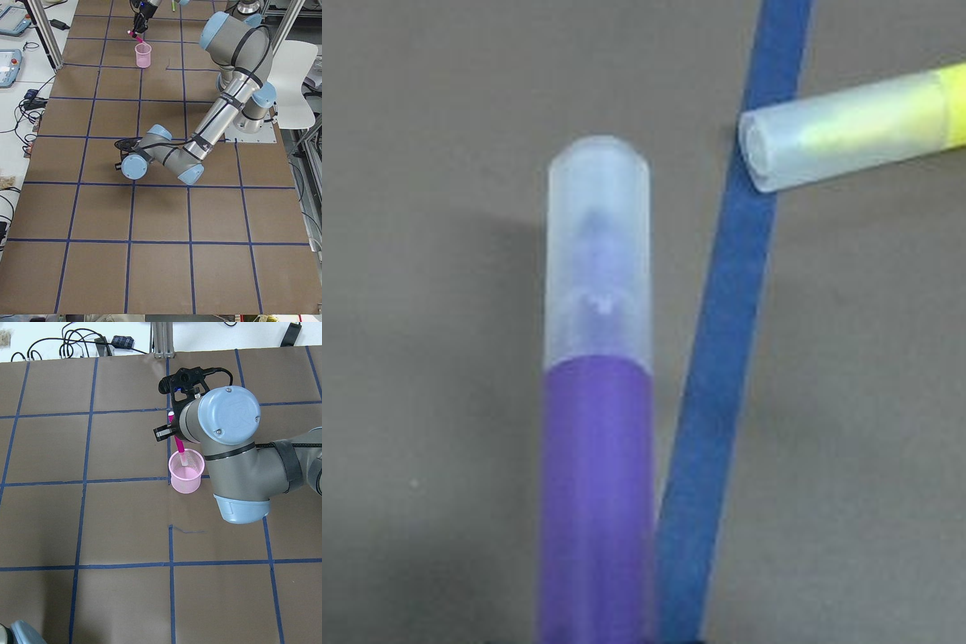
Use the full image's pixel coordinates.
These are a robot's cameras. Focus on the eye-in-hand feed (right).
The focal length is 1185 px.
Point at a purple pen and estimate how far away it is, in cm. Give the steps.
Position in the image: (596, 504)
Opposite edges: (540, 511), (653, 511)
Apparent size = 653 - 540 = 113 px
Physical size ≈ 1.5 cm
Depth = focal length * physical size / apparent size = 1185 * 1.5 / 113 = 15.7 cm
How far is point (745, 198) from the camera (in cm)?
22.3
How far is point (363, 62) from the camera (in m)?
0.236
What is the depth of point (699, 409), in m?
0.207
